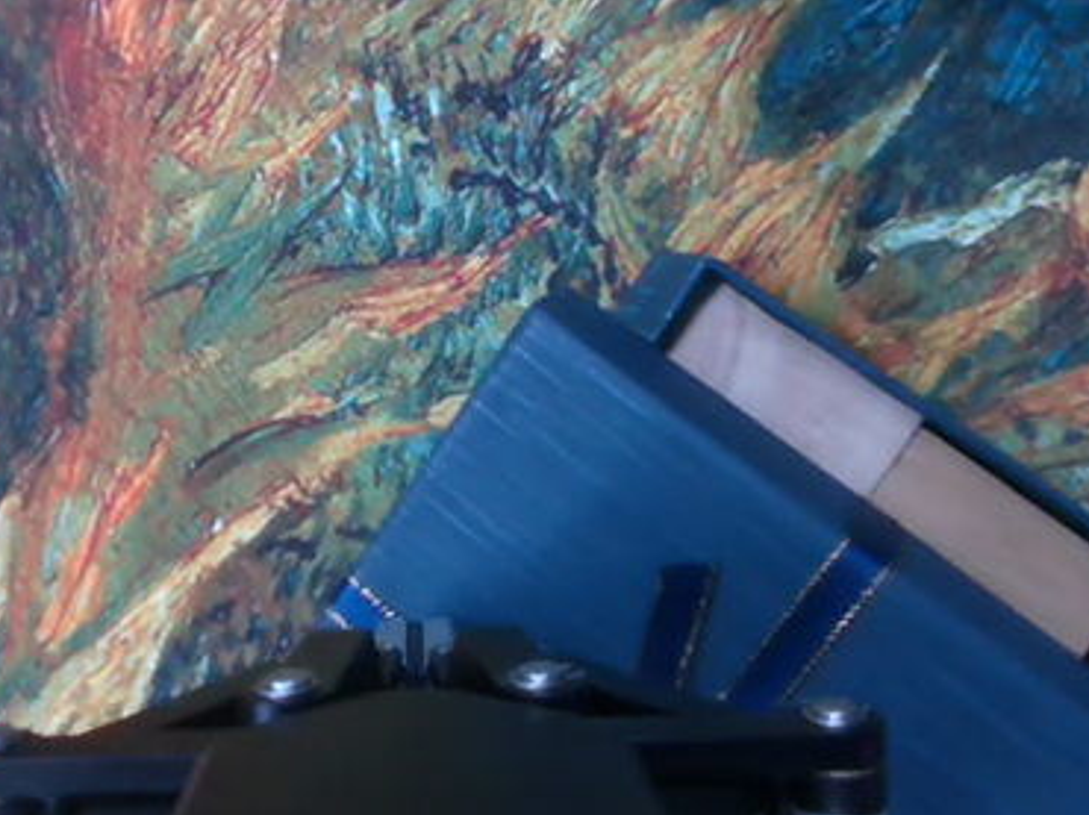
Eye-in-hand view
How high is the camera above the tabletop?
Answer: Roughly 35.6cm.
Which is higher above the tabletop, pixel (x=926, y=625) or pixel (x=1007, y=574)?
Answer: Pixel (x=926, y=625).
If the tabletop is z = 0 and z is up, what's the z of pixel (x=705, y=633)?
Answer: Roughly 10.4cm.
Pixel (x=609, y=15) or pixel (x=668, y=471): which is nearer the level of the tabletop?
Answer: Pixel (x=609, y=15).
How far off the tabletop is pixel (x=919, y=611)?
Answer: Roughly 11.5cm.
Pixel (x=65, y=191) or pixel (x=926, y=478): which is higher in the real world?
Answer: Pixel (x=926, y=478).
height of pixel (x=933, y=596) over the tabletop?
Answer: Roughly 11.5cm.
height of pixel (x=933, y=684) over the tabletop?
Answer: Roughly 11.6cm.
